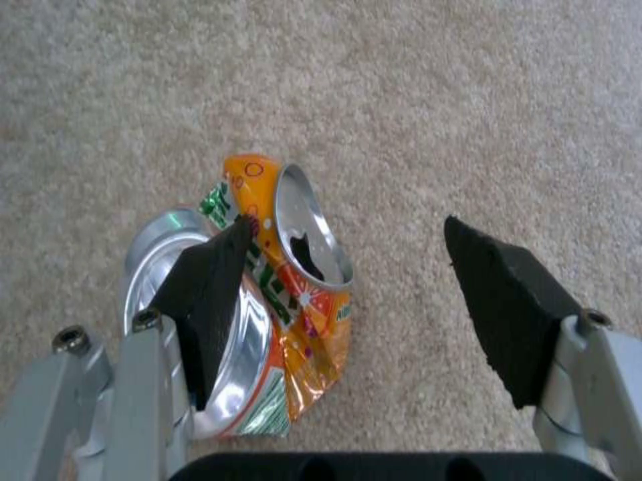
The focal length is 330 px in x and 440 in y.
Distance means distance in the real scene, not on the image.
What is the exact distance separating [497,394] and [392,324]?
68 millimetres

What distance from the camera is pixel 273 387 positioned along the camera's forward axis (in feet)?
0.445

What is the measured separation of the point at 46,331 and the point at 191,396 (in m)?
0.097

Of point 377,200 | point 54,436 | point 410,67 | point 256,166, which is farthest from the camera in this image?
point 410,67

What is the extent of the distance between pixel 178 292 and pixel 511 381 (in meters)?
0.102

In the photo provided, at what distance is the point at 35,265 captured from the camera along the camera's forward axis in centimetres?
14.6

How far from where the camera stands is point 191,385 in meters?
0.089

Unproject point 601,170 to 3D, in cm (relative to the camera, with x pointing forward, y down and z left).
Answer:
(27.2, -4.2, -23.8)

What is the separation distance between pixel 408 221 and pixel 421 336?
0.055 m

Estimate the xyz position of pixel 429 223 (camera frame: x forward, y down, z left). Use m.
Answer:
(0.209, -0.007, -0.070)

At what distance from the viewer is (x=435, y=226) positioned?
0.687ft

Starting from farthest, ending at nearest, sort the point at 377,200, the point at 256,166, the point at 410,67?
1. the point at 410,67
2. the point at 377,200
3. the point at 256,166

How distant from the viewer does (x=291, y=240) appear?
0.149m

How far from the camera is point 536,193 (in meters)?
0.243

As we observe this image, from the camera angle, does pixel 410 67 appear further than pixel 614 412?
Yes

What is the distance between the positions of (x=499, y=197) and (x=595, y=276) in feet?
0.268

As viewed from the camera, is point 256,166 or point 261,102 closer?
point 256,166

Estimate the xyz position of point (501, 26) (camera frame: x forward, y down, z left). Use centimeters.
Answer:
(30.5, -15.1, -17.2)

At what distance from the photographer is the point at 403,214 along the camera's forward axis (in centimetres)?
20.6

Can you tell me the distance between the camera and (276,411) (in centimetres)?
13.9

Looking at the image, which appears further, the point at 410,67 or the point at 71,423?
the point at 410,67

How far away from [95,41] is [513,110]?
0.997 feet

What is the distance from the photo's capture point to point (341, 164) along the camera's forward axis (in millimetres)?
207
